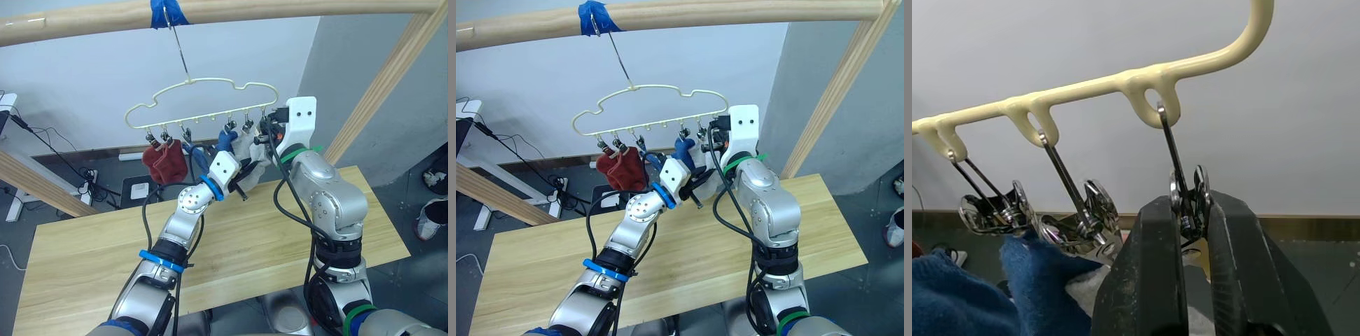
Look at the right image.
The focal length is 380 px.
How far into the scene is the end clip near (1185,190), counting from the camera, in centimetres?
Roughly 10.6 centimetres from the viewpoint.
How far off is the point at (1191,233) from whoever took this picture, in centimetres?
About 10.1 centimetres.
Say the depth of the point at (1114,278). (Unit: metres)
Somewhere near 0.072 metres.
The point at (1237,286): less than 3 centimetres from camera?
No
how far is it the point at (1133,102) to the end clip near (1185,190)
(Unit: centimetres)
Looks like 3.4 centimetres.
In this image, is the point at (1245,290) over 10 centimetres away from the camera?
No
